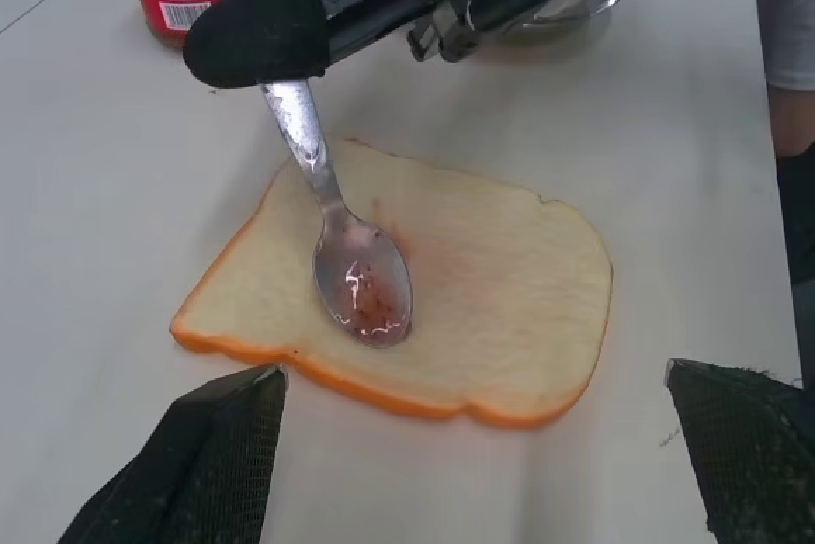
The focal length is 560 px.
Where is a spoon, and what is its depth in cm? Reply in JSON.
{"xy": [363, 279], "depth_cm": 18.7}
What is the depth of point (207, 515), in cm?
6.6
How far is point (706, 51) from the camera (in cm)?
30.1
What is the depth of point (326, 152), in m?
0.182
